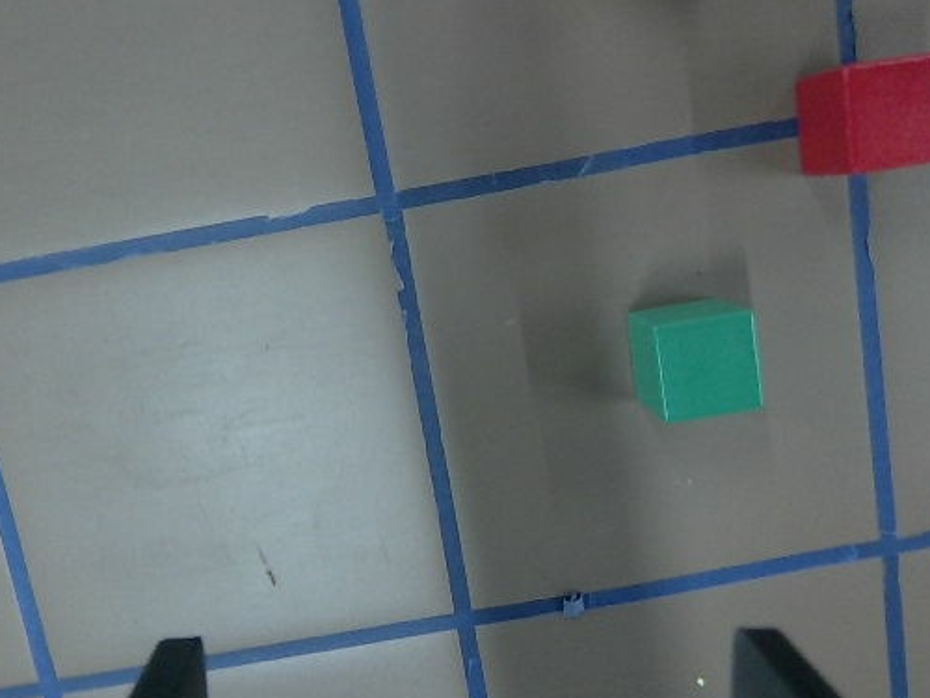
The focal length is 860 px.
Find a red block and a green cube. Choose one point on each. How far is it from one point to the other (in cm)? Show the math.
Red block: pixel (871, 116), depth ≈ 40.4 cm
Green cube: pixel (694, 352), depth ≈ 42.0 cm
Offset in the image plane ≈ 13.6 cm
Depth offset = 42.0 - 40.4 = 1.6 cm
Distance = √(offset in the image plane² + depth offset²) = √(13.6² + 1.6²) = 13.7 cm
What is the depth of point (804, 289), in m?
0.466
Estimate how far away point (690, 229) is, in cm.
46.1
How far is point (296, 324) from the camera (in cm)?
46.7
